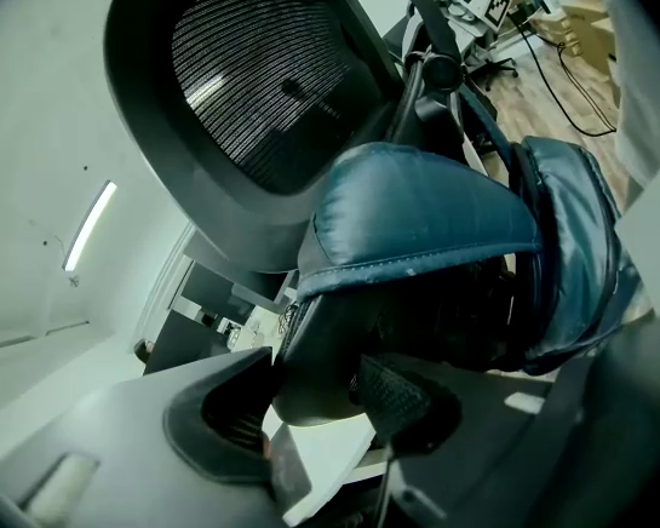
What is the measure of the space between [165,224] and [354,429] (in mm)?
3565

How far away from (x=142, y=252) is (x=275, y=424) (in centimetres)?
335.3

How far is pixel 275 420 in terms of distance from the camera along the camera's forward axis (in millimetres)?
412

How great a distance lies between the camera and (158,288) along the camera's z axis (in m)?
2.250

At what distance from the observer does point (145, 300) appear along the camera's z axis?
2.092 metres

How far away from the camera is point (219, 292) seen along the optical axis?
74.4 cm

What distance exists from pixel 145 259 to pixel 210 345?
2.797m

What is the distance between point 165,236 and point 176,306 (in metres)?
1.233

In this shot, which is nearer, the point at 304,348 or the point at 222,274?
the point at 304,348

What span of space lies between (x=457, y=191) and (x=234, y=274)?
51.4 centimetres

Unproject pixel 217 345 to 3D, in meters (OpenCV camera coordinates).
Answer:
(-0.546, 0.407, 0.752)

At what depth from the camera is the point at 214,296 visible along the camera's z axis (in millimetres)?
736

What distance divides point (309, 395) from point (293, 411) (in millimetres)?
15

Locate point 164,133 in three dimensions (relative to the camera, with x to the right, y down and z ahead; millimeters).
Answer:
(-75, -61, 53)

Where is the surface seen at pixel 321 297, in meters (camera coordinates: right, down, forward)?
(-0.004, 0.017, 0.093)

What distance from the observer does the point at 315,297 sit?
9.4cm

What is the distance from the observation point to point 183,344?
0.642 metres

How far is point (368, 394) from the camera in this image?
75mm

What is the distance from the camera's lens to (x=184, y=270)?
8.547 ft
